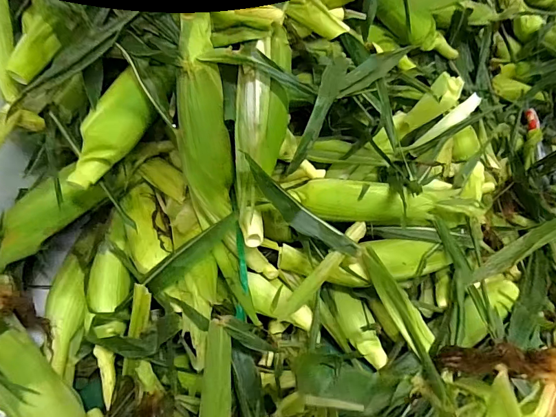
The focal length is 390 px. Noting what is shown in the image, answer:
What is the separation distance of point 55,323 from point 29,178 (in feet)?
0.653

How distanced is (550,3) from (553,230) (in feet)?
2.383

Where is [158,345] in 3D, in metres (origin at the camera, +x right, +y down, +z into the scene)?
(-0.147, 0.169, 0.488)

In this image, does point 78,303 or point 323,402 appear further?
point 78,303

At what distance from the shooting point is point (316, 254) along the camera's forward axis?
531 millimetres

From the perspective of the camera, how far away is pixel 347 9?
0.586 m

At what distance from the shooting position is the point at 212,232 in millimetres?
483

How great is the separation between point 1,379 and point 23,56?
14.48 inches

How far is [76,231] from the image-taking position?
2.119 feet

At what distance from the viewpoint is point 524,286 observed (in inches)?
23.23

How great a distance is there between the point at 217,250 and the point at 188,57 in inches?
9.28

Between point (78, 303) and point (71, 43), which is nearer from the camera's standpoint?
point (71, 43)

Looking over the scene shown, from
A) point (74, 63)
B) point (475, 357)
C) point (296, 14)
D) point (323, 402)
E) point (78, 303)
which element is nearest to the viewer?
point (475, 357)

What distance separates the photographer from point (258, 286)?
54.3 centimetres

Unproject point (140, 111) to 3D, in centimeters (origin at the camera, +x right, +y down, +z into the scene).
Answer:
(-16.5, -11.6, 47.4)

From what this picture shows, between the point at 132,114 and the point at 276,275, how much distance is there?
28.1 centimetres

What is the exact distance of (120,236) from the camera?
1.831 ft

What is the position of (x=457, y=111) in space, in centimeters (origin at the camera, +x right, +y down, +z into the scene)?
(31.7, -17.0, 67.6)

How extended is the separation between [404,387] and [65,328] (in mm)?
447

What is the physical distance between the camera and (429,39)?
68.9 centimetres

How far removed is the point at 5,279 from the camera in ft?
1.687

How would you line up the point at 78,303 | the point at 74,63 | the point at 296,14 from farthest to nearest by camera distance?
the point at 78,303 > the point at 296,14 > the point at 74,63

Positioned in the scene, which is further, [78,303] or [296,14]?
[78,303]
